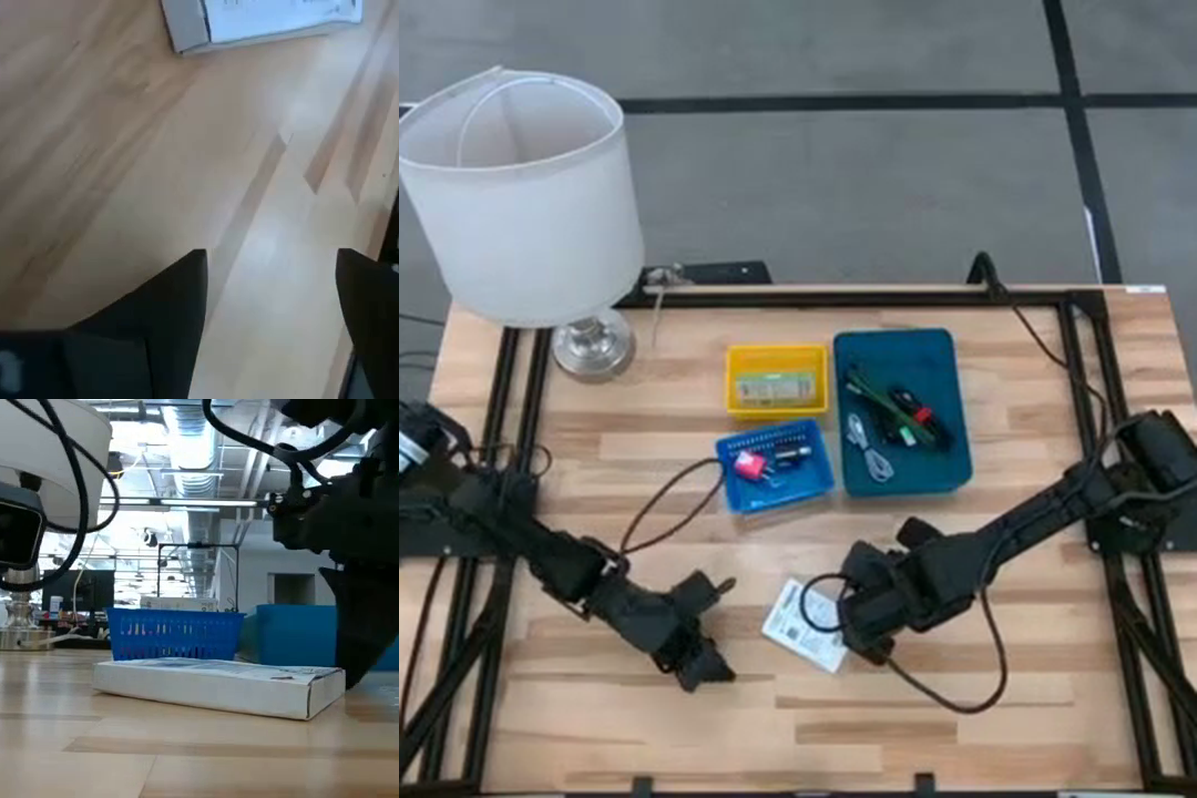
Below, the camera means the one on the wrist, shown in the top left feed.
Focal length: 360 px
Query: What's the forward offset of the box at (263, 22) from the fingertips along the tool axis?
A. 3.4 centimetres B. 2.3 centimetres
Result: A
